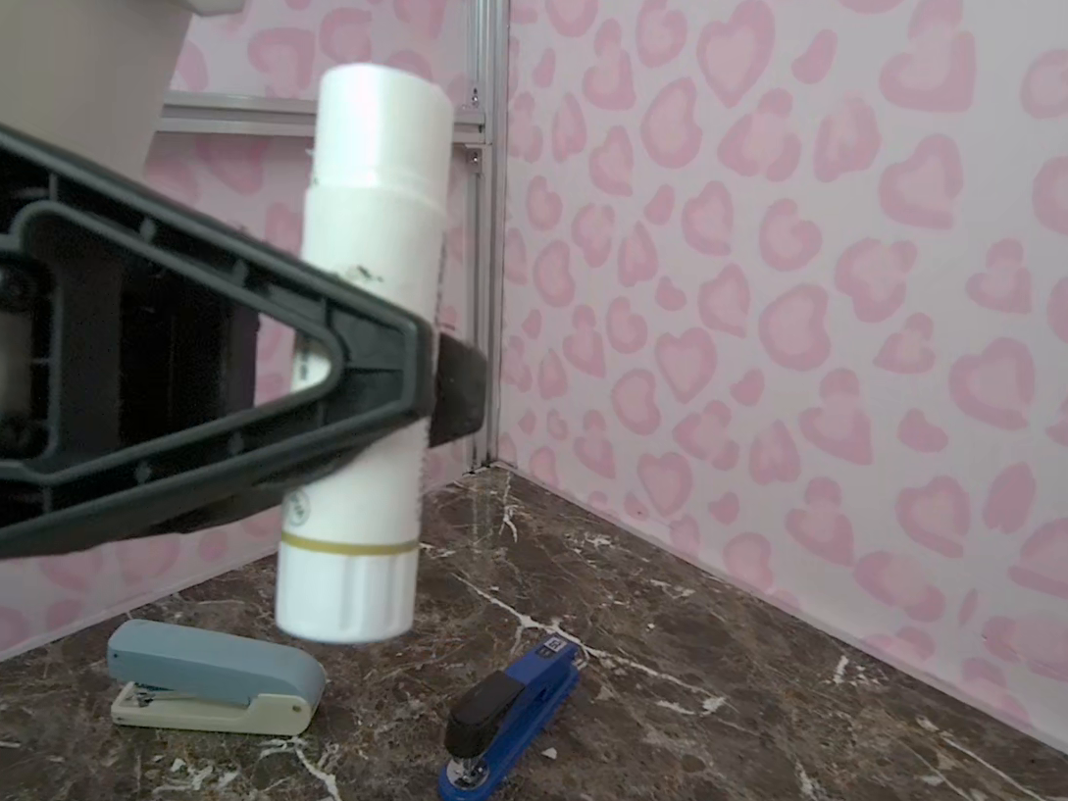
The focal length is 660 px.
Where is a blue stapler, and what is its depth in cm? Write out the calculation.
Location: (501, 713)
Opposite edges: (440, 792), (561, 636)
Apparent size = √((561 − 440)² + (792 − 636)²) = 197 px
Real size ≈ 14.0 cm
Depth = focal length × real size / apparent size = 660 × 14.0 / 197 = 46.9 cm
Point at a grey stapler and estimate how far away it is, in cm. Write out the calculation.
Location: (207, 680)
Opposite edges: (109, 670), (323, 687)
Apparent size = √((323 − 109)² + (687 − 670)²) = 215 px
Real size ≈ 15.1 cm
Depth = focal length × real size / apparent size = 660 × 15.1 / 215 = 46.4 cm
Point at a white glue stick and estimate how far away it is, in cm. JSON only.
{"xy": [383, 113], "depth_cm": 10.8}
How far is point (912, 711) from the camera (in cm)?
52.9
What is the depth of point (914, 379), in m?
0.547
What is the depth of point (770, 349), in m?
0.629
